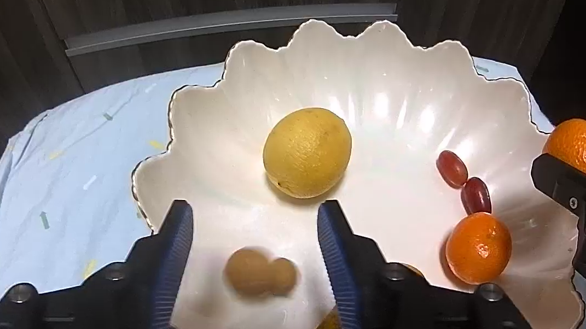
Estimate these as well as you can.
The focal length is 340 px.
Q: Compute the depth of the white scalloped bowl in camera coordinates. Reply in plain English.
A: It's about 0.253 m away.
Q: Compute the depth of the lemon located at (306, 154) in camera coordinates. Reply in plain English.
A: It's about 0.192 m away.
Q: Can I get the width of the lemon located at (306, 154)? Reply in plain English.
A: Around 0.052 m across.
